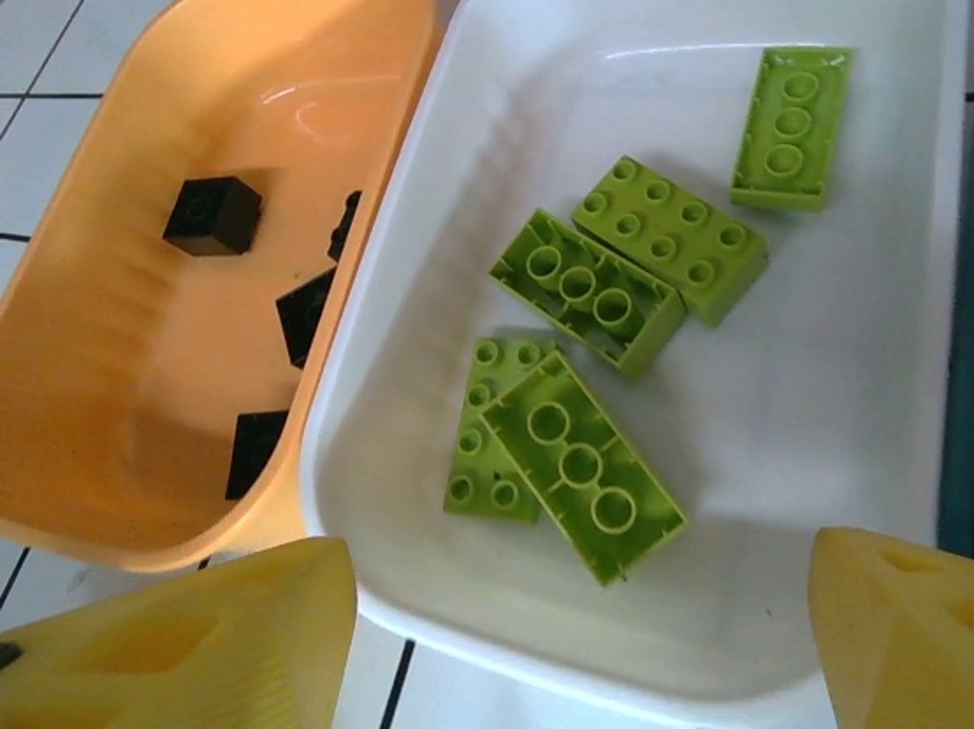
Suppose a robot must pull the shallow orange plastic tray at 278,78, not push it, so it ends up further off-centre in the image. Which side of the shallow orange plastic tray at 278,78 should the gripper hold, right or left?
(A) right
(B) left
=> (B) left
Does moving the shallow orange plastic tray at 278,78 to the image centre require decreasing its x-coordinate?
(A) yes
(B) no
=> (B) no
